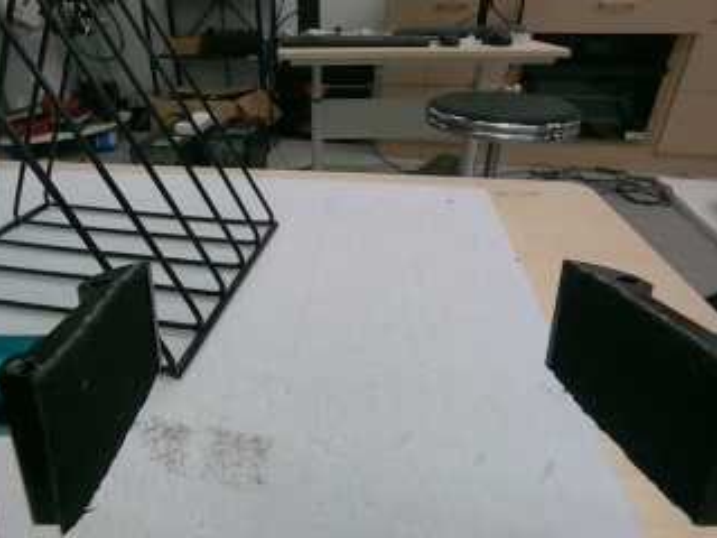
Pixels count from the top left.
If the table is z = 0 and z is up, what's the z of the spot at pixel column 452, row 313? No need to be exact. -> ~0 cm
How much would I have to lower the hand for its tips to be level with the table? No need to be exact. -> ~9 cm
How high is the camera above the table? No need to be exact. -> ~15 cm
